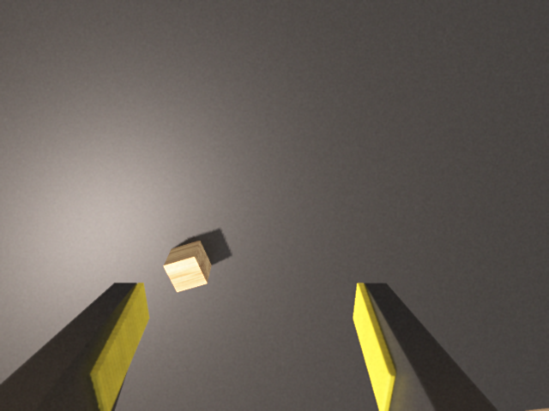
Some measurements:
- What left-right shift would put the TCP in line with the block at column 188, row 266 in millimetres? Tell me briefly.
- Best guess: 78 millimetres left.
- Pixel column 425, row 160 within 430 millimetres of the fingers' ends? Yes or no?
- Yes
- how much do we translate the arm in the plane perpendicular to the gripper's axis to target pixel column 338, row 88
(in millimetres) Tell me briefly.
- Roughly 68 millimetres right and 26 millimetres up.
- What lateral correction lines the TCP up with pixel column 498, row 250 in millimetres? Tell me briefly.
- Around 255 millimetres right.
